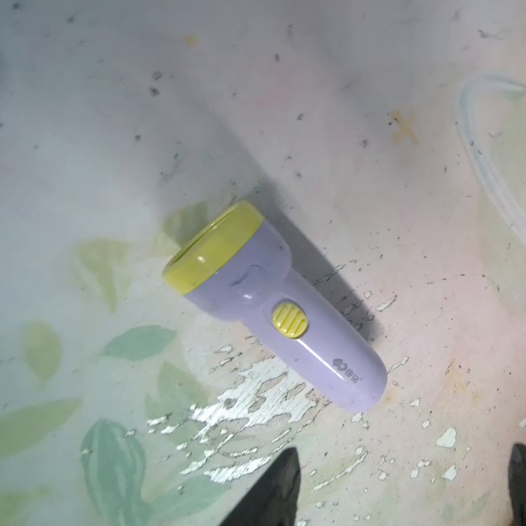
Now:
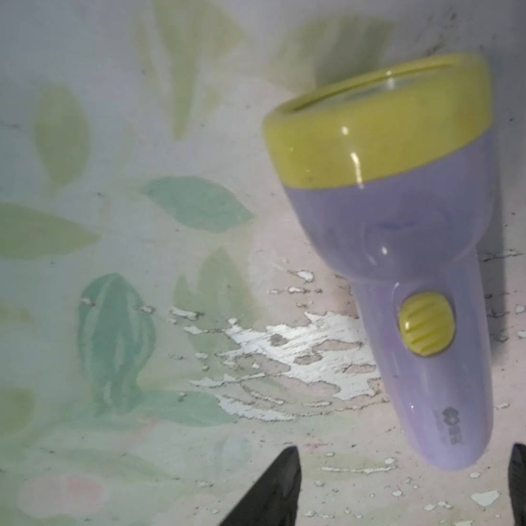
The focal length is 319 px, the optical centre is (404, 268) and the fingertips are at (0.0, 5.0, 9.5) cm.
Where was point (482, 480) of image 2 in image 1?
[434, 425]
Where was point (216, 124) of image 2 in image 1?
[133, 293]
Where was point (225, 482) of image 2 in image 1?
out of view
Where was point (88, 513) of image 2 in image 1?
out of view
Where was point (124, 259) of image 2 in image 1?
[103, 405]
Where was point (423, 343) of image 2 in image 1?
[293, 329]
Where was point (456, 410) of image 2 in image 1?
[340, 359]
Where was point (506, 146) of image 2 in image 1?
[297, 219]
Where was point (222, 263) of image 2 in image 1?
[169, 371]
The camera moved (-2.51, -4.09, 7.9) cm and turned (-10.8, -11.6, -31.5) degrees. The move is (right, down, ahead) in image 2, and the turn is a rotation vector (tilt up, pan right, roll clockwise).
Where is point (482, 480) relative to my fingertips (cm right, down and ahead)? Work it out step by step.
In image 1: (434, 425)
Lens distortion: small
With the camera's turn undone = (434, 425) rotated by (10.8, 11.6, 31.5) degrees = (426, 370)
Disparity in y = 370 - 480 = -110 px
Pixels from centre = 370 - 268 = 102 px
Depth = (focal length × move down - pixels from centre × move ahead) / disparity = (319 × (-4.09) - 102 × 7.9) / (-110) = (-1304.71 - 805.8) / (-110) = -2110.51 / (-110) = 19.2 cm
Right of the camera ≈ 4.7 cm
Down from the camera ≈ 11.9 cm
From the fingertips = (right, down, depth) - fingertips = (4.7, 11.9, 19.2) - (0.0, 5.0, 9.5) = (4.7, 6.9, 9.7) cm
Between the fingers? no
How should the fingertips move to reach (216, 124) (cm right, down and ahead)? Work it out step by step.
In image 1: (133, 293)
Lens distortion: small
With the camera's turn undone = (133, 293) rotated by (10.8, 11.6, 31.5) degrees = (257, 120)
Disparity in x = 257 - 216 = 41 px
Pixels from centre = 257 - 404 = -147 px
Depth = (focal length × move right - pixels from centre × move ahead) / disparity = (319 × (-2.51) - (-147) × 7.9) / 41 = (-800.69 - (-1161.3)) / 41 = 360.61 / 41 = 8.8 cm
Right of the camera ≈ -5.2 cm
Down from the camera ≈ -3.7 cm
From the fingertips = (right, down, depth) - fingertips = (-5.2, -3.7, 8.8) - (0.0, 5.0, 9.5) = (-5.2, -8.7, -0.7) cm
Between the fingers? no
